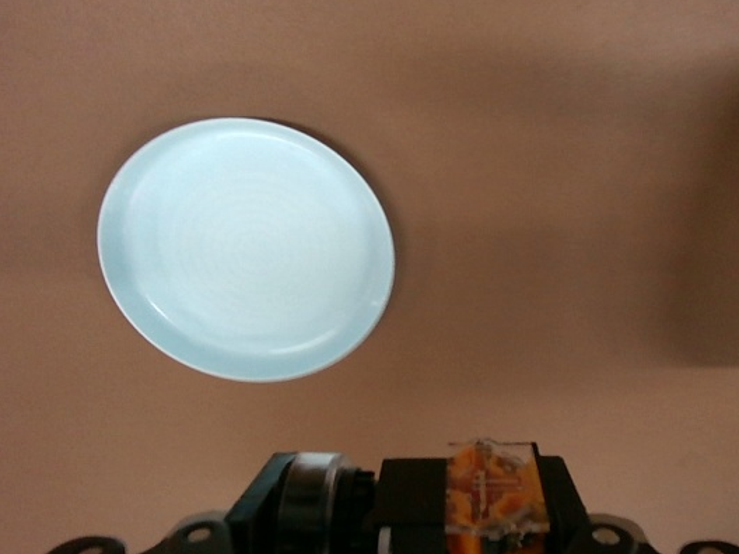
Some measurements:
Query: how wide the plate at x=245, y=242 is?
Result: 18.5cm
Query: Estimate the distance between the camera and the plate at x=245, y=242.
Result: 36.2cm
